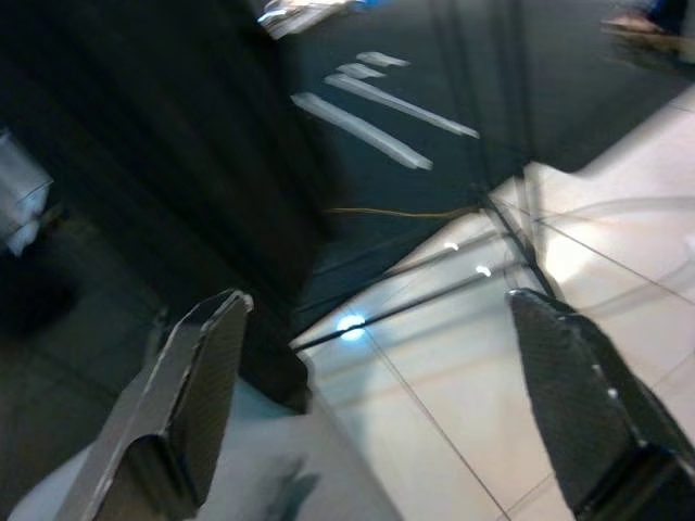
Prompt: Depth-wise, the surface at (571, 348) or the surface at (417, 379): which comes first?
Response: surface at (571, 348)

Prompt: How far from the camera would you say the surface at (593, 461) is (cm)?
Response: 7.5

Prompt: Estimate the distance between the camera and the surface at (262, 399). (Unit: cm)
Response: 75.6

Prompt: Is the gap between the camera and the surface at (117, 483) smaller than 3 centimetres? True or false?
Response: False

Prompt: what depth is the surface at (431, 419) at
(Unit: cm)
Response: 93.8

